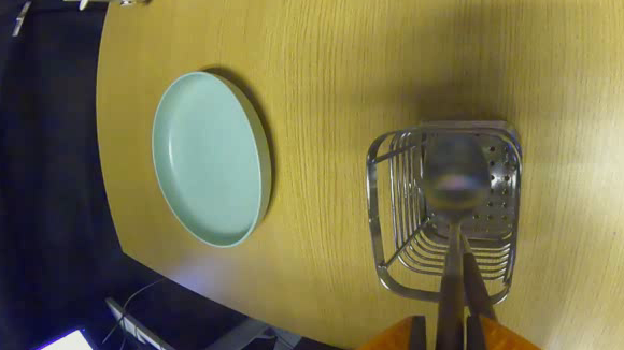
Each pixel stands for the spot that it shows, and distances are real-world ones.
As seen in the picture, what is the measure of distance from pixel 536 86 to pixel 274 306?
39.1 cm

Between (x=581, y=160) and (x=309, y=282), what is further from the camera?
(x=309, y=282)

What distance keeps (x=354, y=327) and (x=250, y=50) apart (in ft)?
1.134

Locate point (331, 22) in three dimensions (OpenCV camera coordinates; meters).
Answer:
(0.006, -0.149, 0.280)

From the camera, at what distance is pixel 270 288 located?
1.322 feet

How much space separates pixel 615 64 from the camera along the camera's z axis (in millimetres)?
155

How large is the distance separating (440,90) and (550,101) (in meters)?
0.079

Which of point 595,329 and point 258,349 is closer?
point 595,329

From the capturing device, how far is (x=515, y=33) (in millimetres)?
194

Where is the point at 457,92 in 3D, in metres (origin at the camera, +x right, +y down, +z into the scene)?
(0.099, -0.068, 0.228)

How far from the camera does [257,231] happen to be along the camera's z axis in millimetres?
384

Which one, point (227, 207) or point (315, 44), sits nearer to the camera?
point (315, 44)

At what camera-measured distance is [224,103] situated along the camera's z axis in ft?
1.193

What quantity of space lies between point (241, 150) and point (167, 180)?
5.85 inches

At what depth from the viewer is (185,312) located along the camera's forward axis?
1429mm

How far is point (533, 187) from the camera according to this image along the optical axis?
208 mm

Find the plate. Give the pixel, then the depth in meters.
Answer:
(209, 158), 0.398 meters

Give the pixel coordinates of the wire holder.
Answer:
[442,215]

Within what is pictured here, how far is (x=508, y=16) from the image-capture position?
0.639ft
